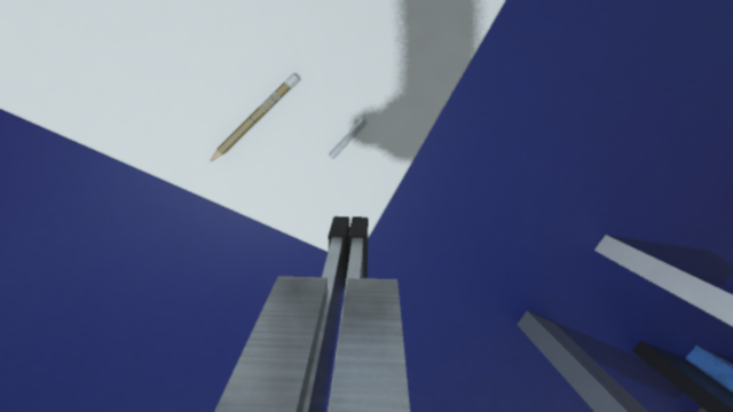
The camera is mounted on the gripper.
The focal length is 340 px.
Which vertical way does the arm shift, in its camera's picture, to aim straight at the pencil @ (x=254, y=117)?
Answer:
Shift up.
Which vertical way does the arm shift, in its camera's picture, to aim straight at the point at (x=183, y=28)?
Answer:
Shift up.
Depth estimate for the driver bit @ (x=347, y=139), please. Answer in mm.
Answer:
It's about 361 mm away.
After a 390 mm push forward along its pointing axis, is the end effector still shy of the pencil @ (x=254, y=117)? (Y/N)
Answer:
N
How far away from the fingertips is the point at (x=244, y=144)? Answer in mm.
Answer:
248 mm away.
